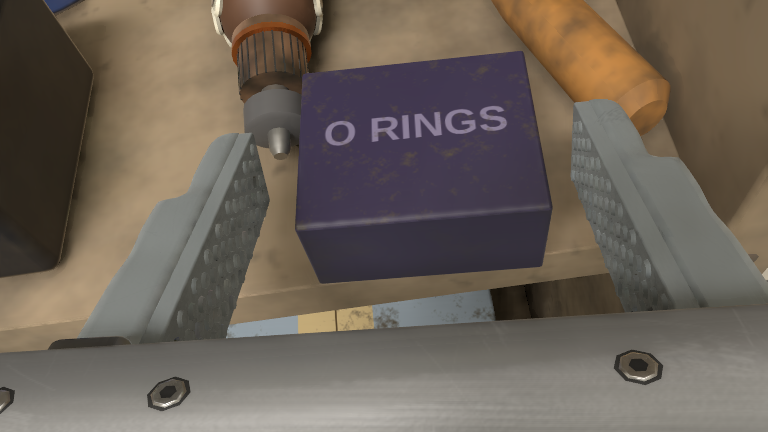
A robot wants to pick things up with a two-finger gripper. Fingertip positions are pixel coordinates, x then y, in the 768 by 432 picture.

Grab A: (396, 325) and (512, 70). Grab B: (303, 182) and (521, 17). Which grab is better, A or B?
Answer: A

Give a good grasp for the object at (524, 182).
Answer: [[278, 195], [573, 172]]

